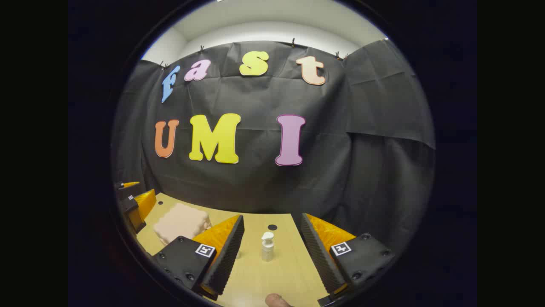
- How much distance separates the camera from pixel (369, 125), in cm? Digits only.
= 63.8
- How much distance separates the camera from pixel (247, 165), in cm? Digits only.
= 73.3
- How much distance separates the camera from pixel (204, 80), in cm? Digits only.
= 69.1
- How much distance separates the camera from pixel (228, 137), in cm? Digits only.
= 72.1
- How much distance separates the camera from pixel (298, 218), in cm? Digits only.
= 83.0
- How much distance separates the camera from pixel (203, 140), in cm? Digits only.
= 72.1
